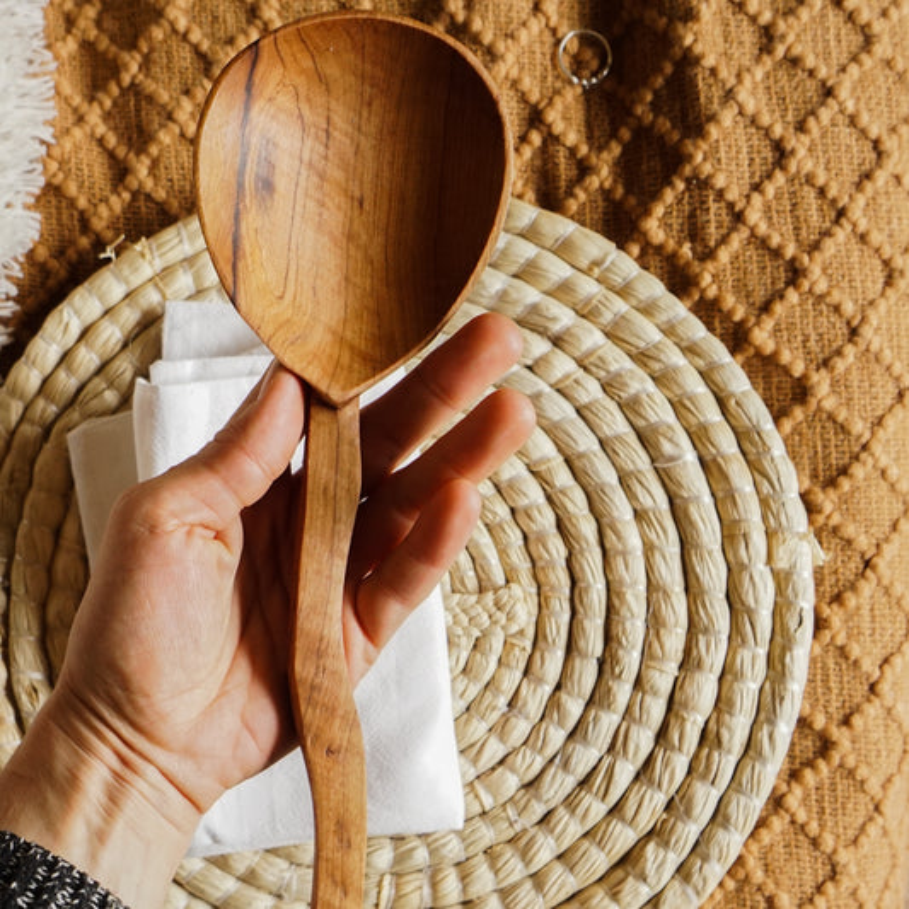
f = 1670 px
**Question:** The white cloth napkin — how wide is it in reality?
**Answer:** It's about 11.4 centimetres across.

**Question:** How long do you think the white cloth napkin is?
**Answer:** 18.7 centimetres end to end.

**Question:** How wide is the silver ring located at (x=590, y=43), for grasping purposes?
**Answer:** Around 2.0 centimetres across.

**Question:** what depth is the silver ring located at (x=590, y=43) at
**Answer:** Estimated at 61.7 centimetres.

